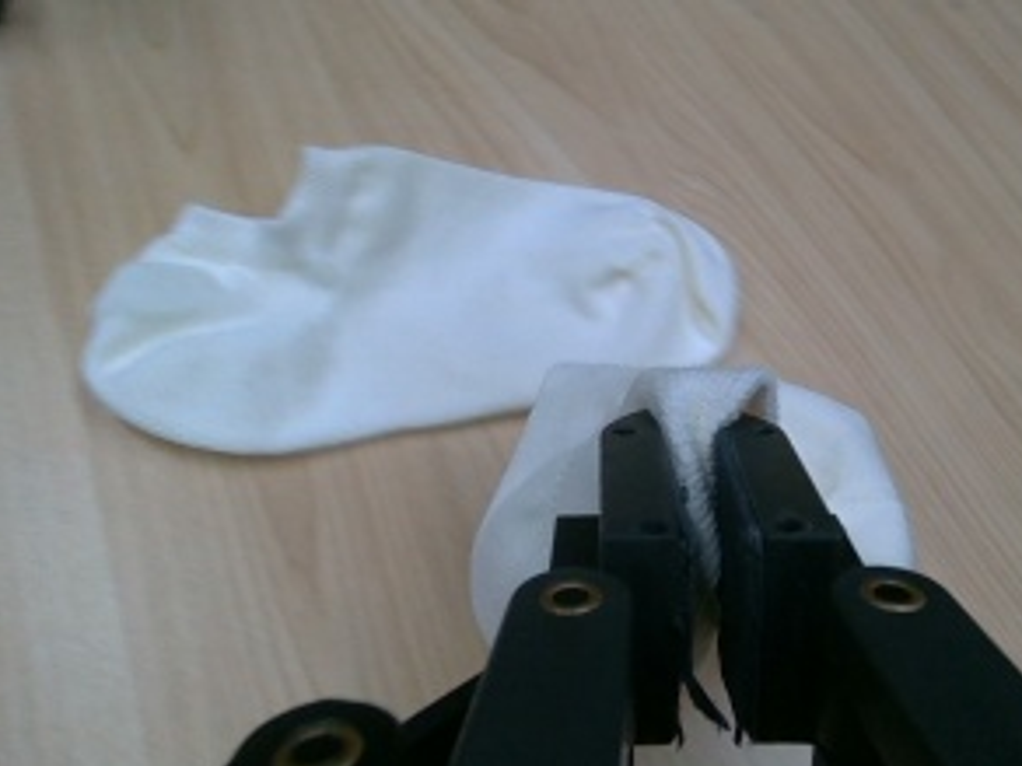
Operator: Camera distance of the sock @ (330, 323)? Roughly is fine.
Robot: 0.21 metres from the camera.
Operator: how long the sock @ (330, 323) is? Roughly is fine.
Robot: My estimate is 0.18 metres.
